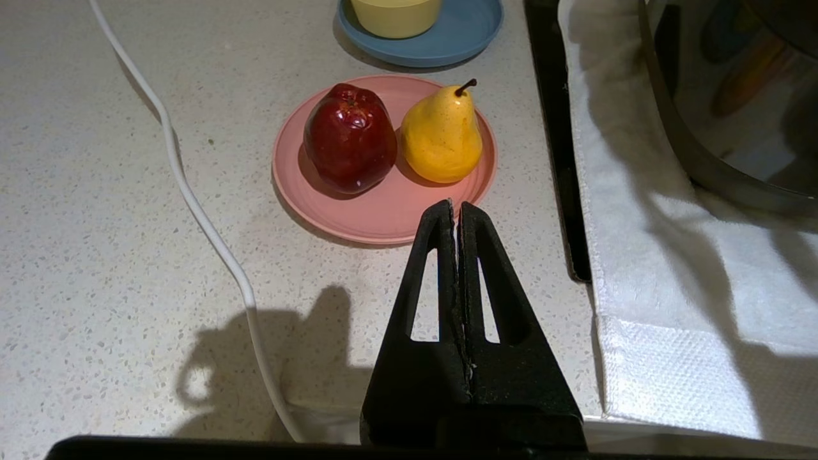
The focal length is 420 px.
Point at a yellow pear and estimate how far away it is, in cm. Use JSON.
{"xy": [441, 139], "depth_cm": 33.3}
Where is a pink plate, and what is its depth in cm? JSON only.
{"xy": [373, 218], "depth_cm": 35.7}
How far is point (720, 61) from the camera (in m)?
0.297
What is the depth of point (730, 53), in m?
0.287
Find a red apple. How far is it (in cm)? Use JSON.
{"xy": [350, 142], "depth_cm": 31.5}
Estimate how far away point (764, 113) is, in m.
0.283
